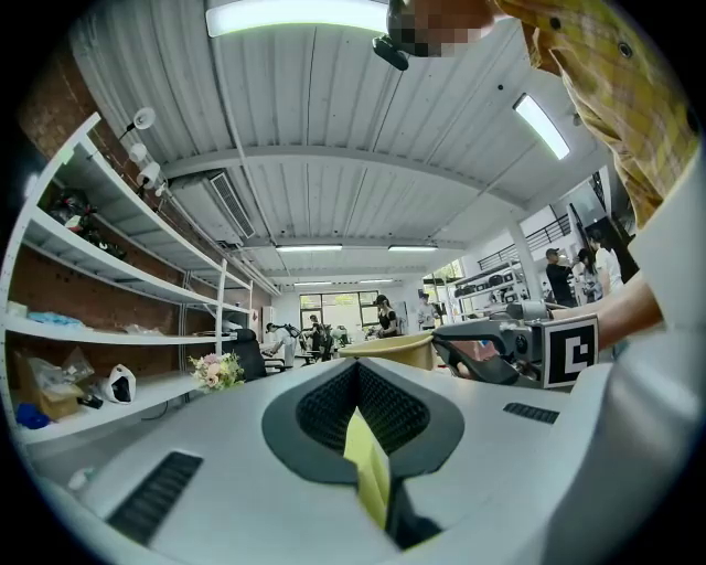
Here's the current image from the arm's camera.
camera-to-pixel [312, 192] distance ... 231 cm
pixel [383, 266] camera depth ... 579 cm
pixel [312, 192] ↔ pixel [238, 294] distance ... 261 cm
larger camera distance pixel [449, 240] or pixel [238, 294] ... Pixel [449, 240]
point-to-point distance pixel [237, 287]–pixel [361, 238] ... 277 cm
